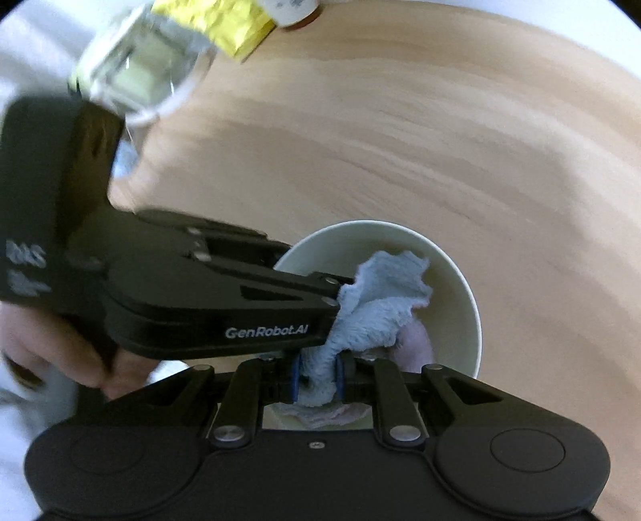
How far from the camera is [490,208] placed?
17.5 cm

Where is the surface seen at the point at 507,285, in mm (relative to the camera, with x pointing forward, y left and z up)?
(164, -124, -4)

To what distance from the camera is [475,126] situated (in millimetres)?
186

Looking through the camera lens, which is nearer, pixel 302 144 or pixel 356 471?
pixel 356 471

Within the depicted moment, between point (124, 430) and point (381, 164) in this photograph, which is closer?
point (124, 430)

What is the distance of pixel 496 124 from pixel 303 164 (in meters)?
0.176

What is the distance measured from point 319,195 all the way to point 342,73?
0.492ft

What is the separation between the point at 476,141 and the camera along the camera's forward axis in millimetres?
184

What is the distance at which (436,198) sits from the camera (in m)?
0.196

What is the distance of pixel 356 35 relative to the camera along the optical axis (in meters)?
0.260

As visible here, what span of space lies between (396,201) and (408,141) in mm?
55

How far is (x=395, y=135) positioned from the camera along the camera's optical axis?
0.220m

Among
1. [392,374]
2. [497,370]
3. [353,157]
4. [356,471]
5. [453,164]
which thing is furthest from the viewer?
[353,157]

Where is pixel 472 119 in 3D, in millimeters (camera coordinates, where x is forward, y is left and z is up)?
(187, -124, 128)

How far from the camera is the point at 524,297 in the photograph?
6.18 inches

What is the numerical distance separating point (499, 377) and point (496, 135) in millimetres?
175

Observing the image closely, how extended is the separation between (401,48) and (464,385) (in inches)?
12.35

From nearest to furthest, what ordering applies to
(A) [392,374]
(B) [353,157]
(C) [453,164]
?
(A) [392,374]
(C) [453,164]
(B) [353,157]

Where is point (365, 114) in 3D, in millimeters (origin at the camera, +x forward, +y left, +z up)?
(237, -44, 150)

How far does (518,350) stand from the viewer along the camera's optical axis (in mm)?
154

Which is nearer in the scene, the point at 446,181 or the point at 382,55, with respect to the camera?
the point at 446,181

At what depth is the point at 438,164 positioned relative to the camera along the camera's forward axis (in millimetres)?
198

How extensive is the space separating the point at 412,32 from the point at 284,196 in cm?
23.5
